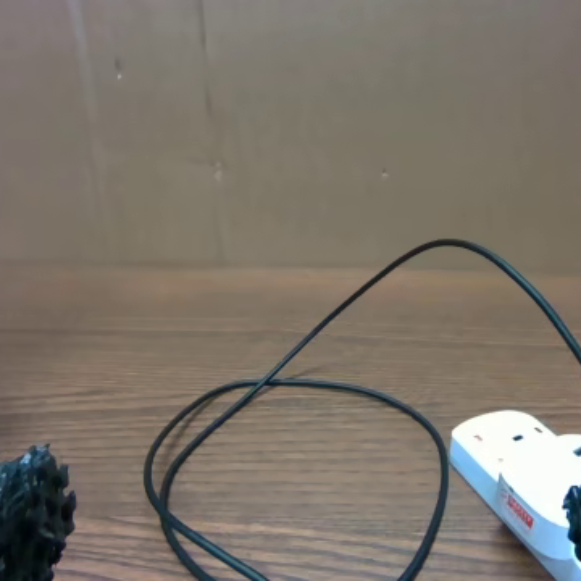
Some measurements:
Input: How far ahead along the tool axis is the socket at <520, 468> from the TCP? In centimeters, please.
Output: 13.8
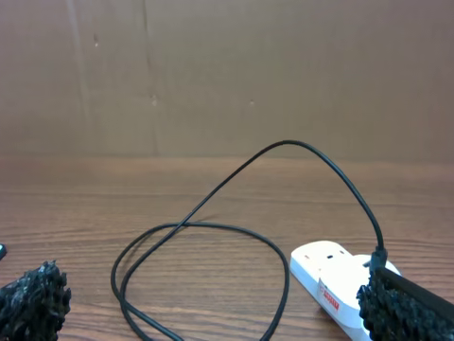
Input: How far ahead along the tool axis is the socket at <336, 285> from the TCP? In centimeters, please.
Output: 12.5
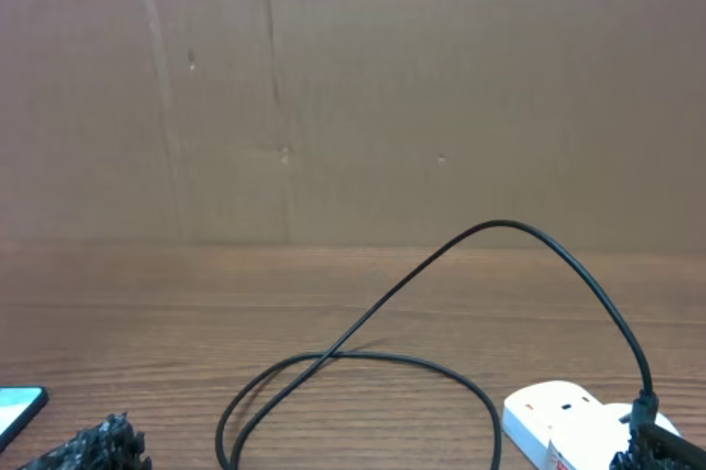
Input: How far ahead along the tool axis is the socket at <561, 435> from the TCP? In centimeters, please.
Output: 13.9
